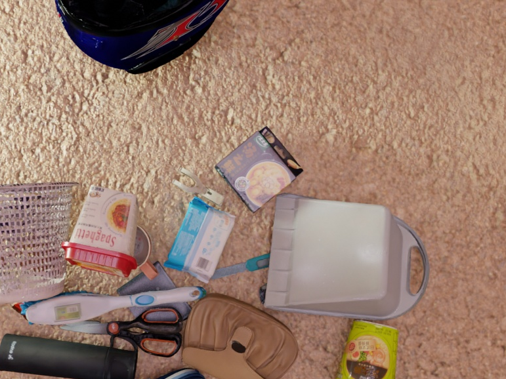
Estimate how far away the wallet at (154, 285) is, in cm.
111.7
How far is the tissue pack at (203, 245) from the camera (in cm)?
109.2
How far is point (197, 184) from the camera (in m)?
1.09
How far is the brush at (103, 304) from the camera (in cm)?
106.1
